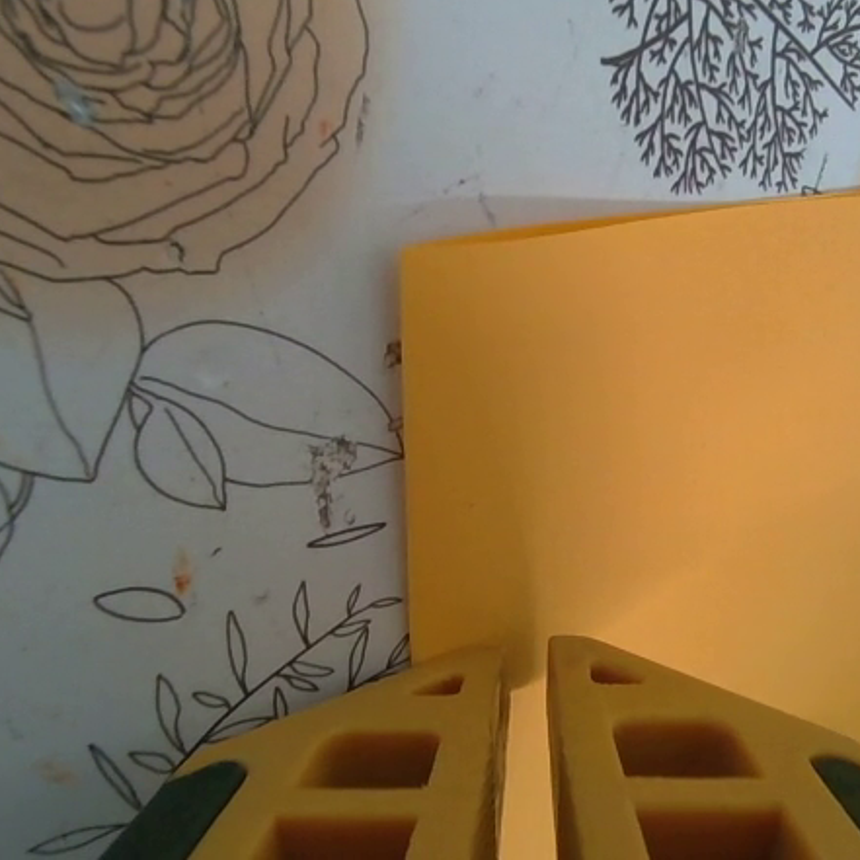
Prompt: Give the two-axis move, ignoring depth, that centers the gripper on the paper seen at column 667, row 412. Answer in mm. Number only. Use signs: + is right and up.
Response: 17, 29

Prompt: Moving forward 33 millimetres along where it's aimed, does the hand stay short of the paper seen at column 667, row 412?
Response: No

